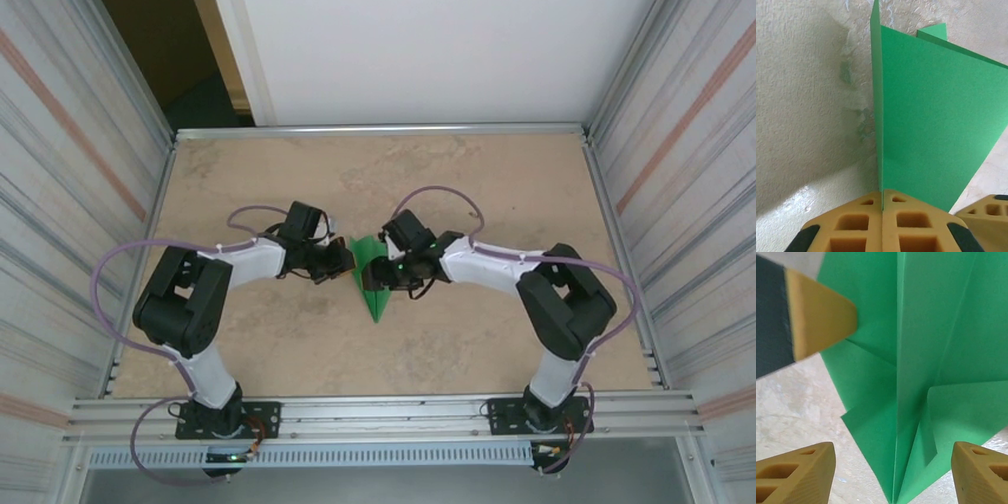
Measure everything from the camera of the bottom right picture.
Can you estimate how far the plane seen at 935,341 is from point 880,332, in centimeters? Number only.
3.2
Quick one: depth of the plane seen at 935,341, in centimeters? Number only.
10.4
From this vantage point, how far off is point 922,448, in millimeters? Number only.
108
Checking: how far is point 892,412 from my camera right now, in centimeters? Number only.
12.2
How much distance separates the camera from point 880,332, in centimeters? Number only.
11.8
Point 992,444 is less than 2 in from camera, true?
No.
